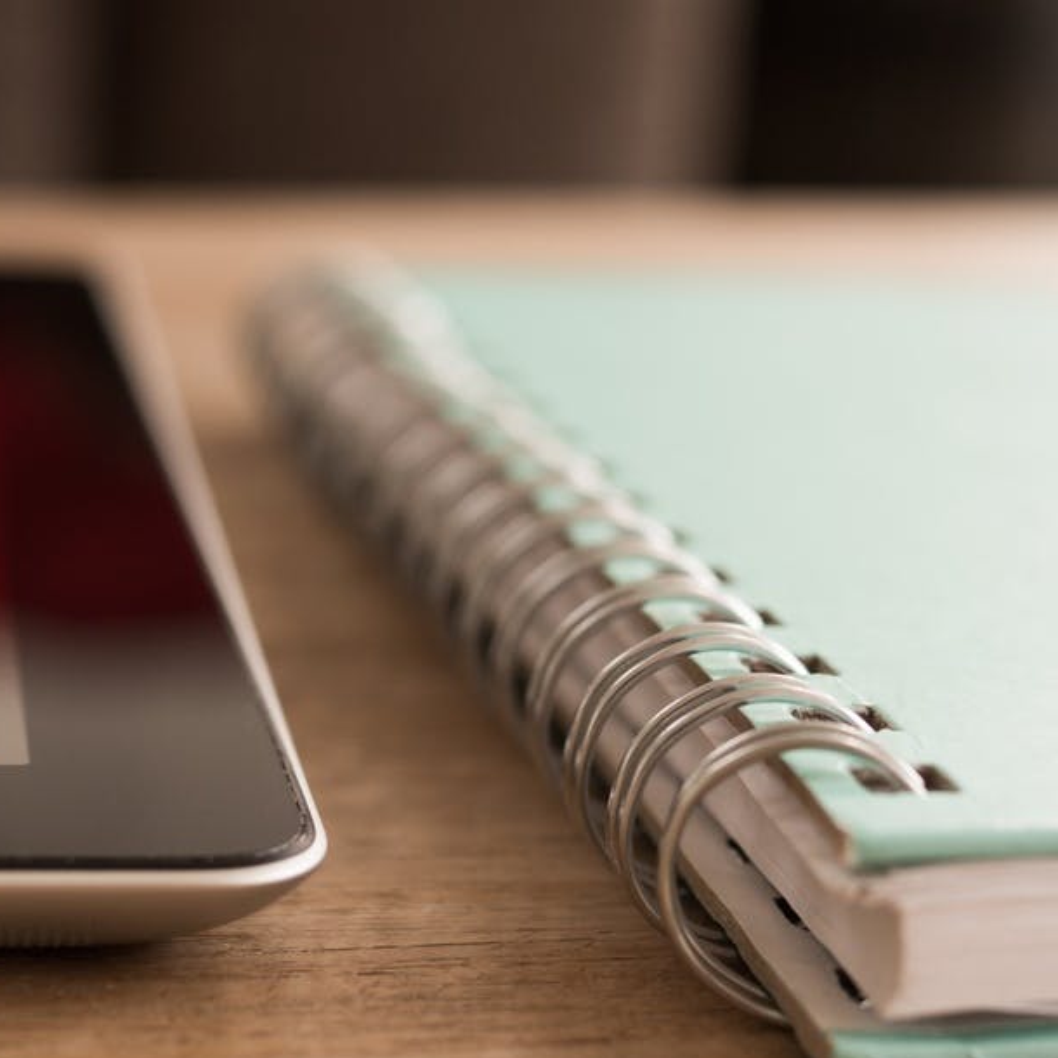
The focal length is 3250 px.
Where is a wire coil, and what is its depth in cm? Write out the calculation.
Pixel: (543, 581)
Endpoints: (288, 281), (781, 1018)
Apparent span = √((781 - 288)² + (1018 - 281)²) = 887 px
Real span ≈ 11.5 cm
Distance = focal length · real span / apparent span = 3250 · 11.5 / 887 = 42.1 cm
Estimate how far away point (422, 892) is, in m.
0.388
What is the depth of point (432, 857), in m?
0.399
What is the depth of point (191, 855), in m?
0.342
